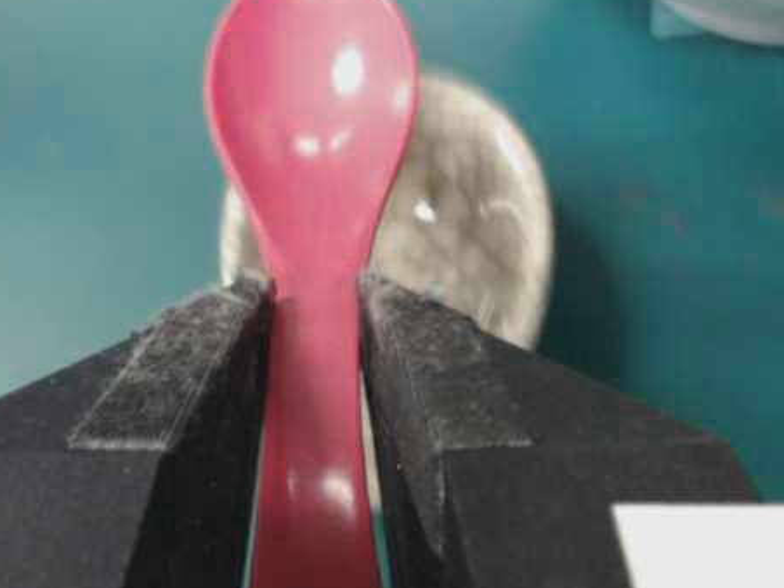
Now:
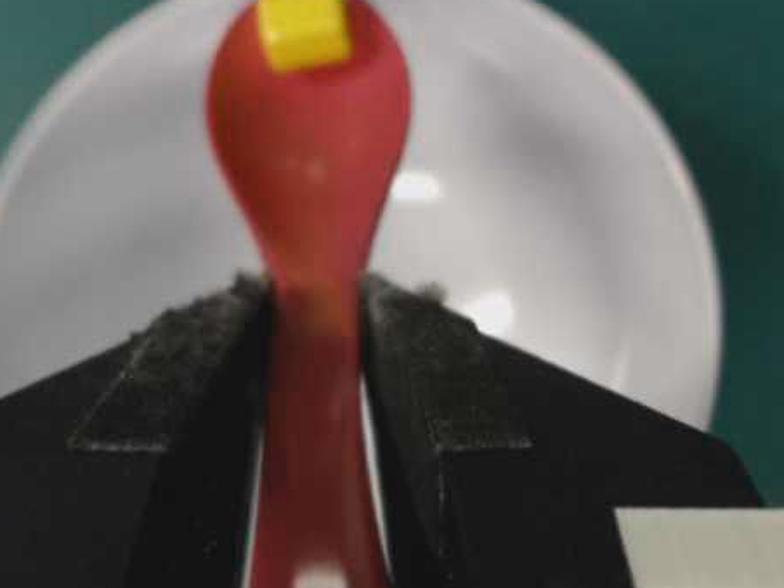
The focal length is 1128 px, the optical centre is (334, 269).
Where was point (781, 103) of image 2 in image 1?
out of view
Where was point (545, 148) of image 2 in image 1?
out of view
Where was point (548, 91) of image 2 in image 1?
out of view
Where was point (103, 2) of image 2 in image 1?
out of view
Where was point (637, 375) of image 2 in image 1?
out of view
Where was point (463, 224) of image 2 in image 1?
out of view
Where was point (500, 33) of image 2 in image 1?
out of view
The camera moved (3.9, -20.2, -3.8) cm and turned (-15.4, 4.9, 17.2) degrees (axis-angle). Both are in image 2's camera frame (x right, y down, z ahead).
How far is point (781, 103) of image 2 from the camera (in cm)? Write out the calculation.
Same point in image 1: out of view, so can't triangulate
Depth by eye ≈ 29.2 cm
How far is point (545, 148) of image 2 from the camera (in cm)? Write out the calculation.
Same point in image 1: out of view, so can't triangulate
Depth by eye ≈ 26.2 cm
